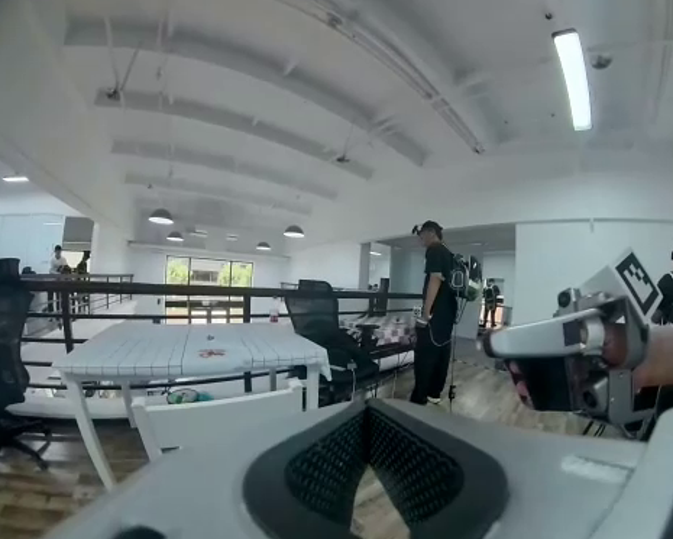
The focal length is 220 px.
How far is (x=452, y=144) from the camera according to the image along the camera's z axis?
3.21m

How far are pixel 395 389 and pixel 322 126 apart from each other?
4.12m

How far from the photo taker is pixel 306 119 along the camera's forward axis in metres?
3.36

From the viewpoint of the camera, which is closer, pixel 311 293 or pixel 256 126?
pixel 311 293

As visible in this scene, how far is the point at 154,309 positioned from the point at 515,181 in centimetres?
879.1

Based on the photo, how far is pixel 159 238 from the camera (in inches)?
211.86

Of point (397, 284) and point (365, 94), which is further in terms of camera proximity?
point (397, 284)

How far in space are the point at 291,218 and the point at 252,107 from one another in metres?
3.81

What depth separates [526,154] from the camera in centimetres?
236.8

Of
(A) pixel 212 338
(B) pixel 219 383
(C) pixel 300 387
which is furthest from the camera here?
(B) pixel 219 383

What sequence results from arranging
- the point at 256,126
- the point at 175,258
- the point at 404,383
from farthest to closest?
the point at 175,258 → the point at 256,126 → the point at 404,383

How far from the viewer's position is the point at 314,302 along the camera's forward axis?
194.3 centimetres

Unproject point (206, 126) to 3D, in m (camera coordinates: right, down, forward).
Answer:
(-2.340, -2.581, 3.370)

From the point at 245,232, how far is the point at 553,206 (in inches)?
276.01

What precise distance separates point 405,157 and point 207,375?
4.14 metres

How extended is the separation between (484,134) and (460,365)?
135.18 inches

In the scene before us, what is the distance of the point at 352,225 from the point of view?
5.43 m

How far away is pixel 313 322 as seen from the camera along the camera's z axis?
5.981 feet

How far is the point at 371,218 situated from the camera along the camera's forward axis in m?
4.94

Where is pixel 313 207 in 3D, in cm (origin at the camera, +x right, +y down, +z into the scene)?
(-75.5, -199.0, 704.6)

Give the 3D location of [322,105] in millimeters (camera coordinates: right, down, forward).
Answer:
(-235, -2259, 2700)

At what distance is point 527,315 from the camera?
2.22m

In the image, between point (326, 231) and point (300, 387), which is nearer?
point (300, 387)
